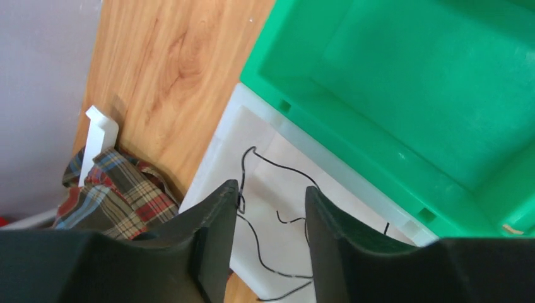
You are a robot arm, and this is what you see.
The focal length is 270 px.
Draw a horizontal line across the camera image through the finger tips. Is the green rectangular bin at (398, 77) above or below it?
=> above
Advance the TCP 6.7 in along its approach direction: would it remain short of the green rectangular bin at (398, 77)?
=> no
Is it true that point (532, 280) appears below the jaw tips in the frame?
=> yes
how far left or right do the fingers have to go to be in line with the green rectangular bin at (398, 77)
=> 3.4 in to the right
